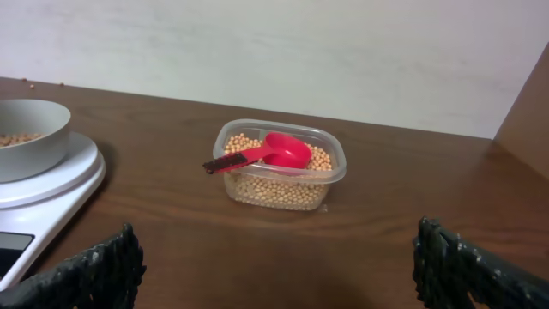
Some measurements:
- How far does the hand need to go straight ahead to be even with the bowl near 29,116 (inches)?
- 9.6 in
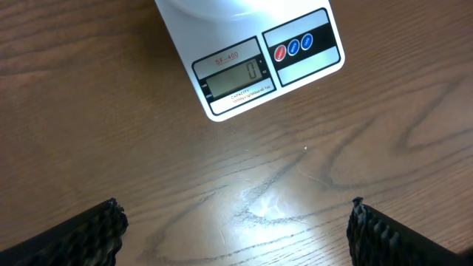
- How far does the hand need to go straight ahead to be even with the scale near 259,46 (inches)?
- 6.7 in
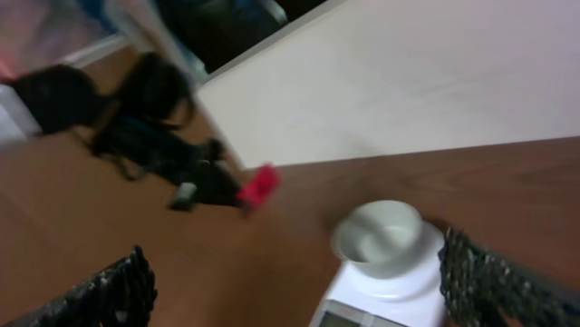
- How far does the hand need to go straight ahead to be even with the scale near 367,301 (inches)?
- 8.2 in
